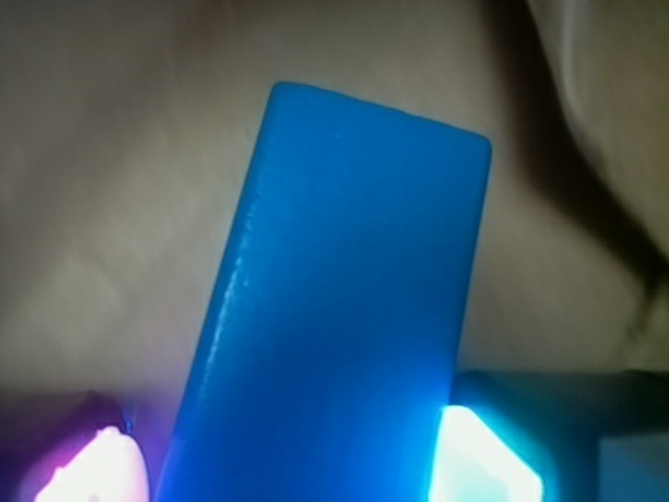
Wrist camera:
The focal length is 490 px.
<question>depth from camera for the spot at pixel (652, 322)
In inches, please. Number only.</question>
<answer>3.0</answer>
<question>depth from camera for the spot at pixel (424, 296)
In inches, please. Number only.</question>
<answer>2.7</answer>
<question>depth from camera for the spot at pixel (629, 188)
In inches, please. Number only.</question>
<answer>2.9</answer>
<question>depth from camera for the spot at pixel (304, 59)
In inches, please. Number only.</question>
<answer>2.9</answer>
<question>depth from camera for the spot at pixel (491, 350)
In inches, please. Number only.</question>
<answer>2.9</answer>
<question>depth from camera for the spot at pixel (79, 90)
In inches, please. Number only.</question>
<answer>2.4</answer>
